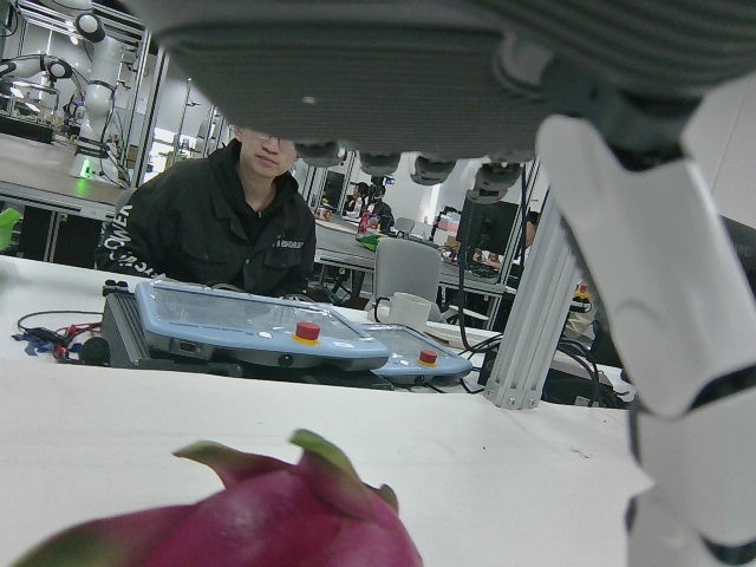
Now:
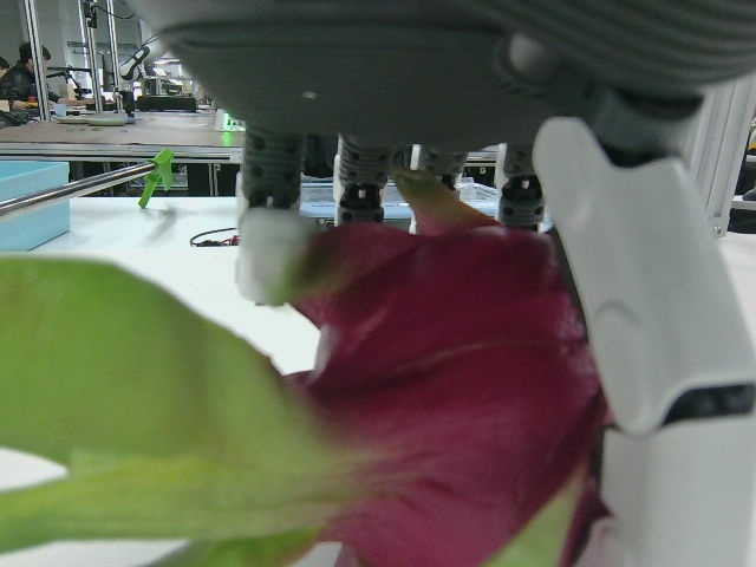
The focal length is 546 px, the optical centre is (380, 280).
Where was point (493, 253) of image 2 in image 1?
out of view
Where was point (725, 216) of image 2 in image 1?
[539, 389]
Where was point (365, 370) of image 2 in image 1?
out of view
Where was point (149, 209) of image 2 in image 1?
out of view
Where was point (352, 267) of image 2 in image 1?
out of view
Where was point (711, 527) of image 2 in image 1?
out of view
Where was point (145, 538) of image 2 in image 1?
out of view
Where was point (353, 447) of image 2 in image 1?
out of view
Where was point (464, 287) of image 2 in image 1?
out of view
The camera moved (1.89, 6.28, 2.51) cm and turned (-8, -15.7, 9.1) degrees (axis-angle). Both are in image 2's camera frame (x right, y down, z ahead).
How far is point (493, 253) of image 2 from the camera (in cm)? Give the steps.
Match in image 1: out of view, so can't triangulate
Depth ≈ 11.3 cm
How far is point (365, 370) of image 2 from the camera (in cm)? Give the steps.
Match in image 1: out of view, so can't triangulate
Depth ≈ 10.8 cm
